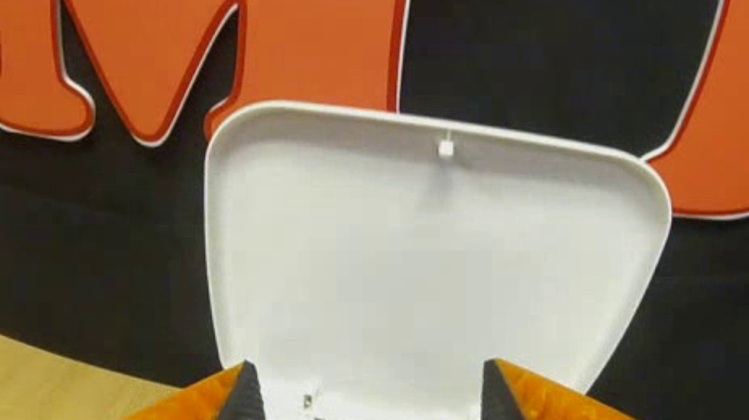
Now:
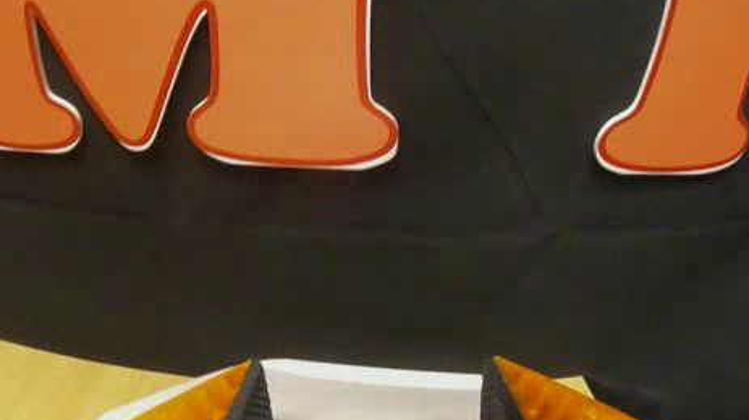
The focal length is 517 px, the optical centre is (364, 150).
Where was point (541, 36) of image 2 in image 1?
[579, 60]
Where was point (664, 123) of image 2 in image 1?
[696, 163]
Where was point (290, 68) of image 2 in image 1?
[317, 72]
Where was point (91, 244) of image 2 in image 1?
[90, 238]
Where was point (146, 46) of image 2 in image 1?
[171, 36]
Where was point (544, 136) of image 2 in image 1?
hidden
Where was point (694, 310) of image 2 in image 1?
[704, 360]
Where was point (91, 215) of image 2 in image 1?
[94, 208]
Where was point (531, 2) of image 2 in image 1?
[572, 24]
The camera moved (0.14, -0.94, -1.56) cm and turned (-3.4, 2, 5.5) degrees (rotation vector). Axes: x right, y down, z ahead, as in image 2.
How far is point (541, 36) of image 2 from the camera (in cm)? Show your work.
Same point in image 1: (579, 60)
Lens distortion: too large to triangulate
Depth by eye ≈ 30.5 cm
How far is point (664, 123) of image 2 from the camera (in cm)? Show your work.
Same point in image 1: (696, 163)
Lens distortion: too large to triangulate
Depth by eye ≈ 33.4 cm
